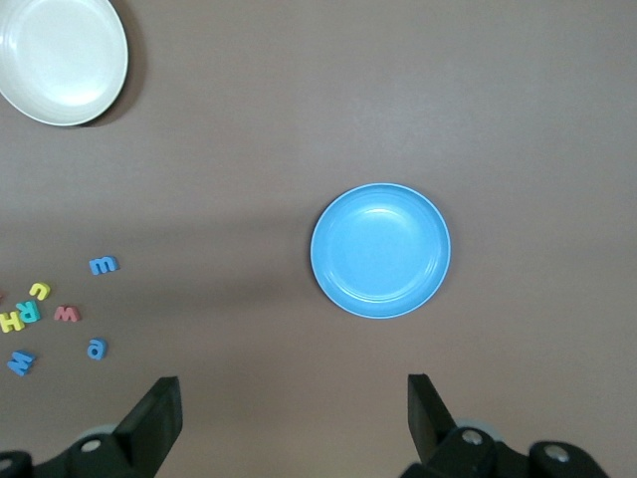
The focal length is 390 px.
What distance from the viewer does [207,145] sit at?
0.553 m

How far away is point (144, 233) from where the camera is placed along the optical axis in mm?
580

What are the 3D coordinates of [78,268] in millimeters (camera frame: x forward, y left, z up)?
(594, 377, -43)

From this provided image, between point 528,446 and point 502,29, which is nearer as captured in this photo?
point 502,29

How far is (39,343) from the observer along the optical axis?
620 millimetres

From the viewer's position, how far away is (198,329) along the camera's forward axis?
0.605 meters

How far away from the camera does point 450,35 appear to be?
514mm

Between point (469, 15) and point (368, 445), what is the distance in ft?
2.167

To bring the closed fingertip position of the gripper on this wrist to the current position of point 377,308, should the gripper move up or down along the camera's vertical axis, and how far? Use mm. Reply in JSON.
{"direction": "down", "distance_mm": 40}

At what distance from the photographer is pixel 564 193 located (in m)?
0.545

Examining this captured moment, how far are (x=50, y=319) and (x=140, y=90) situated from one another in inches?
15.34

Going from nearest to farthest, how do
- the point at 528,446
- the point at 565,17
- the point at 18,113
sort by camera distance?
1. the point at 565,17
2. the point at 18,113
3. the point at 528,446

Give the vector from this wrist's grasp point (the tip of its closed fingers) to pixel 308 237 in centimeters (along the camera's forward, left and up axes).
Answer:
(40.8, 0.8, 6.4)

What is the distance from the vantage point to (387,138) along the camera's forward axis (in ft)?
1.779

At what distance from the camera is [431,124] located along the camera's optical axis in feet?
1.759

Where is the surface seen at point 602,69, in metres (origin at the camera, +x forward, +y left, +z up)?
(0.514, -0.380, 0.231)

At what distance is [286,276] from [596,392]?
519 millimetres

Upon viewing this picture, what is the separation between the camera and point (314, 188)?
0.559 meters

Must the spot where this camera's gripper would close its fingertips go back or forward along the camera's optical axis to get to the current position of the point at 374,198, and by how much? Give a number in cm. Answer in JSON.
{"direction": "forward", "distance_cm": 38.8}

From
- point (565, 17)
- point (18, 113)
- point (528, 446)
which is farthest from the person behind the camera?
point (528, 446)

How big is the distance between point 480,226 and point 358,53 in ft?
0.978

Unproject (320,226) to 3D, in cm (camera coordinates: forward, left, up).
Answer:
(54.9, 0.0, 2.0)

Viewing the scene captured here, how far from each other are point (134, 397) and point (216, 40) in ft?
1.872

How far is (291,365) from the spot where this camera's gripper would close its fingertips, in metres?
0.469

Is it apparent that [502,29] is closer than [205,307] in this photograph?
Yes

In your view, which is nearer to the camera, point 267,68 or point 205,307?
point 267,68

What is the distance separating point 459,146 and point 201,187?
0.375 m
